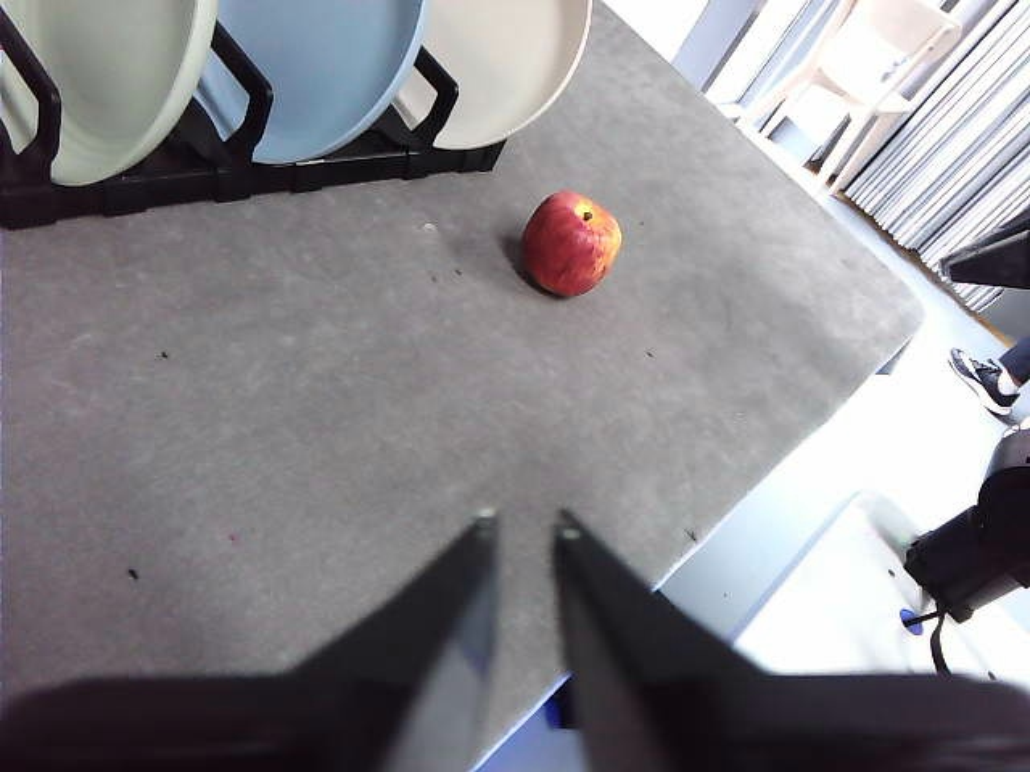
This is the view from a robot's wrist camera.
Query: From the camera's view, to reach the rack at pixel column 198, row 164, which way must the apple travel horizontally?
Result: Left.
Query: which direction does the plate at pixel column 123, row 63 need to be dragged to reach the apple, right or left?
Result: Right.
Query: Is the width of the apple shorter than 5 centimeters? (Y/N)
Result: N.
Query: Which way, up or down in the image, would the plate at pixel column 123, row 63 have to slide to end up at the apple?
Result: Down.
